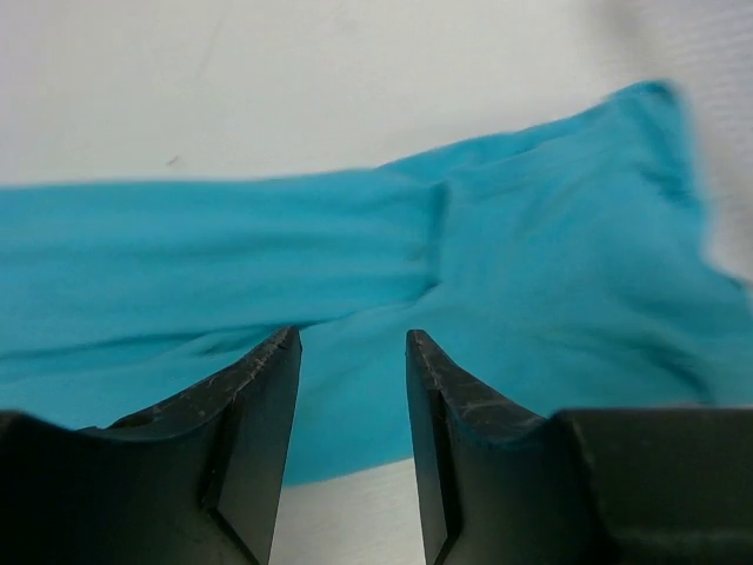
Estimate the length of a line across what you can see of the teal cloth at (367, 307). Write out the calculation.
Physical size ≈ 18.0 cm
Opposite edges: (345, 171), (392, 459)
Size in pixels = √((392 - 345)² + (459 - 171)²) = 292 px
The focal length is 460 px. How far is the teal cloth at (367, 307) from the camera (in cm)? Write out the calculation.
Depth = focal length · physical size / size in pixels = 460 · 18.0 / 292 = 28.4 cm
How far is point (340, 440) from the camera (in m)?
0.25
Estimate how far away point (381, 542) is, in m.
0.24
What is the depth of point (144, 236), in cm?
27.2
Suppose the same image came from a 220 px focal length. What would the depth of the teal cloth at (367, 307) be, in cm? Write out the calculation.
Depth = focal length · physical size / size in pixels = 220 · 18.0 / 292 = 13.6 cm
